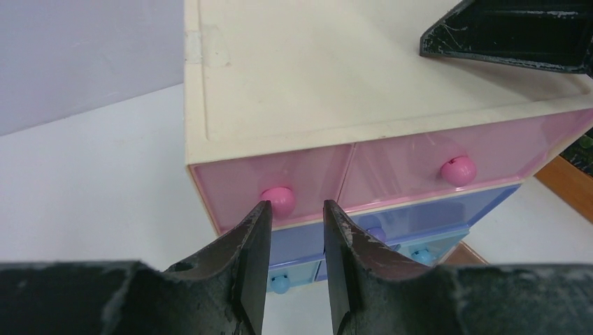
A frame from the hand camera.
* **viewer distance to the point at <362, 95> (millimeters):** 161
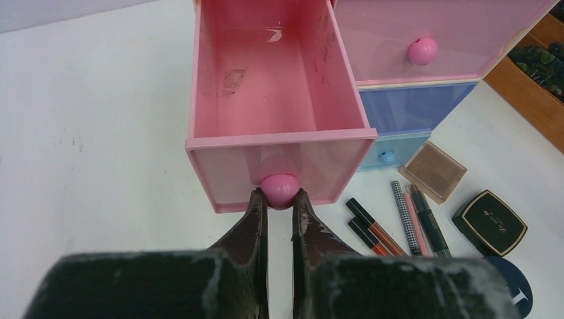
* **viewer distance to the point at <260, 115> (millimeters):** 187
